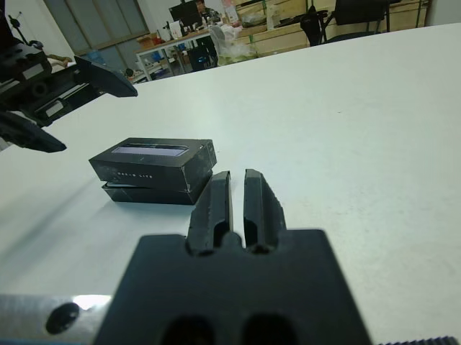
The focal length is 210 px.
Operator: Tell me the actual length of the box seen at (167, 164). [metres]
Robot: Roughly 0.117 m
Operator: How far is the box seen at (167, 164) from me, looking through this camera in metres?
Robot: Roughly 0.179 m
